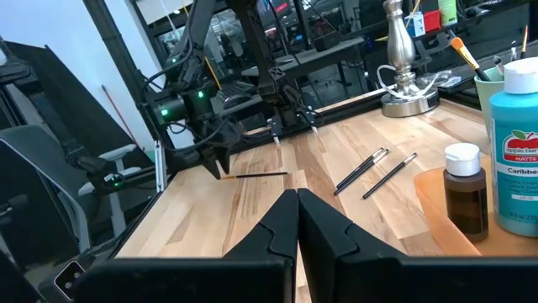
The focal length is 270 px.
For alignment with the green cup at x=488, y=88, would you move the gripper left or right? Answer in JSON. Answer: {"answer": "right"}
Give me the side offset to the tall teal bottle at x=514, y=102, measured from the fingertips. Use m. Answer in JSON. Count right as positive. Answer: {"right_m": 0.183}
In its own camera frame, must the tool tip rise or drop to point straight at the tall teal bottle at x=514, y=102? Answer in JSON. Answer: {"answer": "up"}
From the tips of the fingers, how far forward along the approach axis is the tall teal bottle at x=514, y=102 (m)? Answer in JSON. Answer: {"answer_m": 0.123}
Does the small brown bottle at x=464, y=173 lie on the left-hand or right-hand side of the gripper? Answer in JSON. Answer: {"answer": "right"}
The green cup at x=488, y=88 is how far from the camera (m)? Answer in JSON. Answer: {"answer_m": 0.361}
